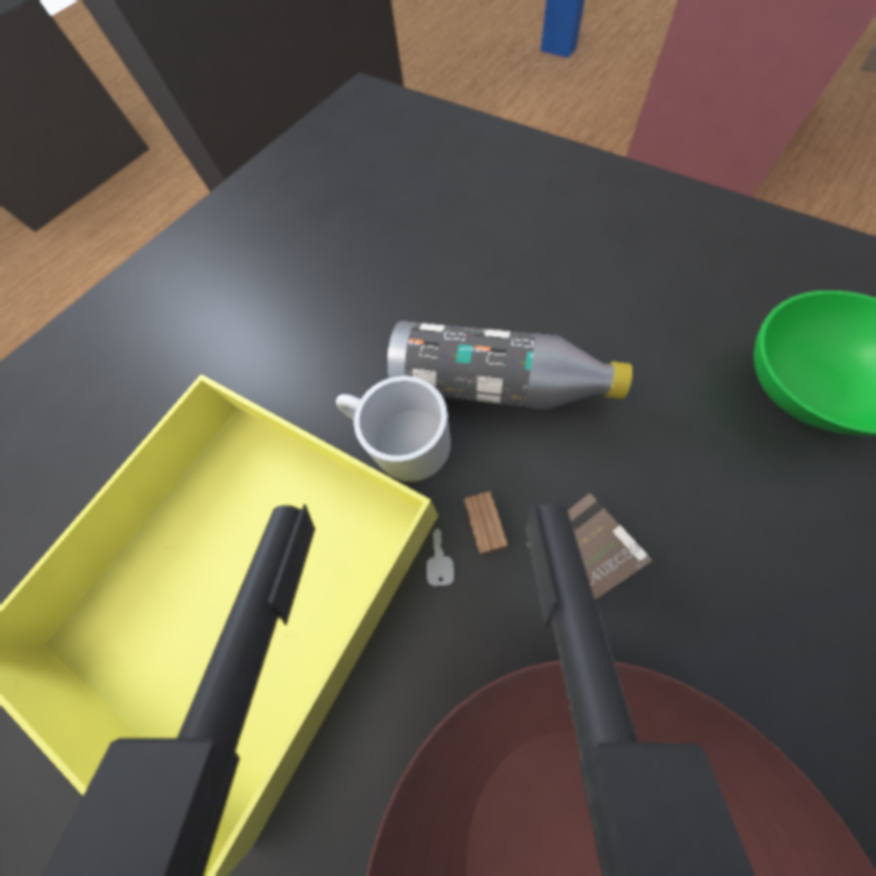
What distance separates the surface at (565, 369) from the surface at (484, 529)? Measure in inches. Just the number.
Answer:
6
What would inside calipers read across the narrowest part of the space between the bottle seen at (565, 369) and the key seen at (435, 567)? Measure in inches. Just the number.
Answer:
5
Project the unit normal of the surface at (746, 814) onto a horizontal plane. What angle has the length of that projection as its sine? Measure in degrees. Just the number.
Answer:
46
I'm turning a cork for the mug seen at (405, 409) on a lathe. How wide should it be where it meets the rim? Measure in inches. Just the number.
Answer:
3
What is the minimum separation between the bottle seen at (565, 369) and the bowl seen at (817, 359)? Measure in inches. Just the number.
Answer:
4
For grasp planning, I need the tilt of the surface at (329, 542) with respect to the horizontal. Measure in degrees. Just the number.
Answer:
0
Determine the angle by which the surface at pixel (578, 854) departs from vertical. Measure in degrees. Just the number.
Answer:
90
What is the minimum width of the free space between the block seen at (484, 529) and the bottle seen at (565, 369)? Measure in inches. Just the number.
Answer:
3
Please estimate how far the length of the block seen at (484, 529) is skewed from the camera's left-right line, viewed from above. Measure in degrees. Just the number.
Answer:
75
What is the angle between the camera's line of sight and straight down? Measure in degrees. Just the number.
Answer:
23
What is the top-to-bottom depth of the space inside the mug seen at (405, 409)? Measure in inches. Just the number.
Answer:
2
